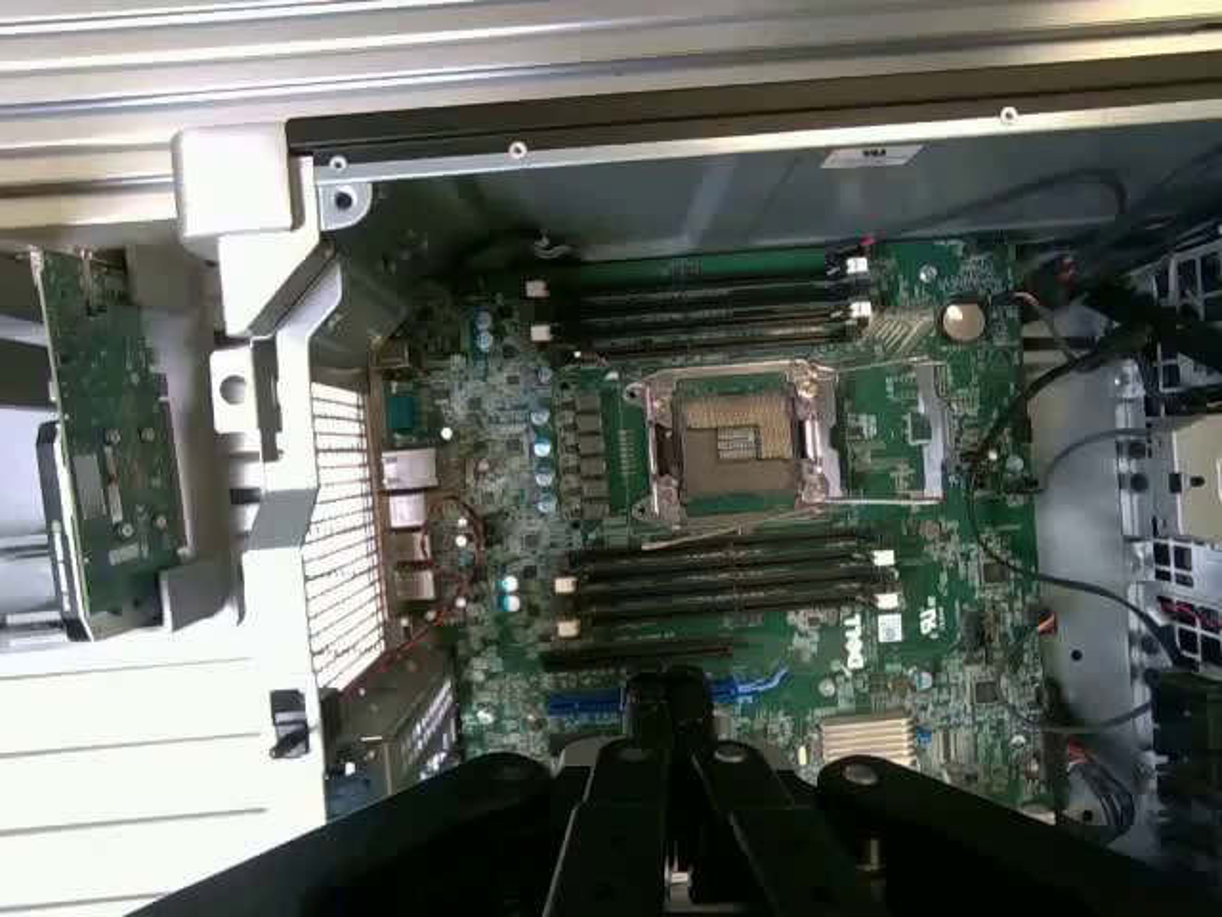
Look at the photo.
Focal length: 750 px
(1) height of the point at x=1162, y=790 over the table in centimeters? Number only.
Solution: 1.5
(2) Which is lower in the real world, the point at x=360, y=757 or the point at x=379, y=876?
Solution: point at x=360, y=757
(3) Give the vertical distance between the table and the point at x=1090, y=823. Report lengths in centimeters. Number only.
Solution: 0.0
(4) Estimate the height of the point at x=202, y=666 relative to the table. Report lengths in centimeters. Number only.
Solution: 0.0
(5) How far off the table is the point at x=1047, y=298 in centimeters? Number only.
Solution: 2.0
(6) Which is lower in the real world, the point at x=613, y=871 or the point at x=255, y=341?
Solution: point at x=255, y=341
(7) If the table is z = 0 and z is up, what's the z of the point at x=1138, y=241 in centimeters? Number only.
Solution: 3.7
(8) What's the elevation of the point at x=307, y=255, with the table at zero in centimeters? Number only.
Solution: 15.9
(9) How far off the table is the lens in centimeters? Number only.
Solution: 37.0
